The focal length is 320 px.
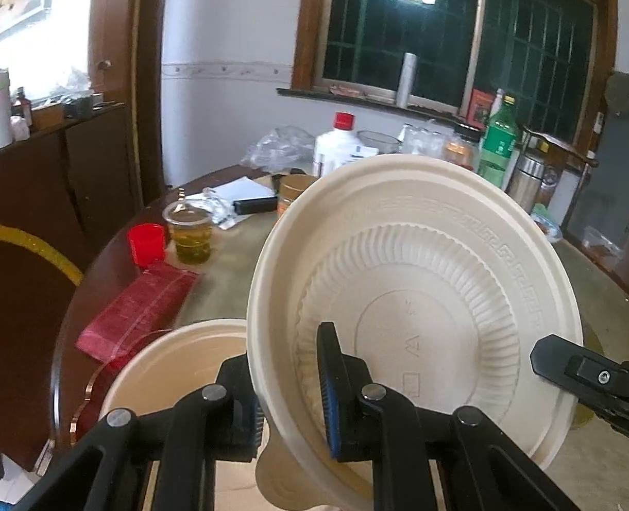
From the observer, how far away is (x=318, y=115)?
1536 mm

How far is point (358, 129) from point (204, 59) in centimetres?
93.1

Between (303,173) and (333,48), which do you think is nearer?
(303,173)

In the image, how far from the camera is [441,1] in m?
1.223

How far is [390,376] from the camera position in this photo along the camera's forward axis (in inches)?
5.11

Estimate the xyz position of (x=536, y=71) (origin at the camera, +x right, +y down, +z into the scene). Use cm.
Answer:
(137.3, -109.2, 132.5)

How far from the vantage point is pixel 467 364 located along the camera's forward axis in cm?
13.6

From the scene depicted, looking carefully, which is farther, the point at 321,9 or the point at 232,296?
the point at 321,9

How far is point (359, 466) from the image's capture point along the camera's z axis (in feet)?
0.232

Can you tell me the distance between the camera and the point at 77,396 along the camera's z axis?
0.229m

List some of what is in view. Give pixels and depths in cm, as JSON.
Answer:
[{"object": "cream bowl", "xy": [173, 369], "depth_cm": 18.1}, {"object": "plate", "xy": [415, 313], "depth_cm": 14.3}]

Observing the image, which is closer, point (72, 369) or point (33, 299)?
point (72, 369)

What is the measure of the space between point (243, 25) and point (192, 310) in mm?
1592

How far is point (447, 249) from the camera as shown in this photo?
14.8 cm

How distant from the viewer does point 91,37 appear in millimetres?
918

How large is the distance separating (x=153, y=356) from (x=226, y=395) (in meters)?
0.127

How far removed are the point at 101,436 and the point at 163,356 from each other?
0.433 ft

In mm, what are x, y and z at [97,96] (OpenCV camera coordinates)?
(-930, -694, 1009)
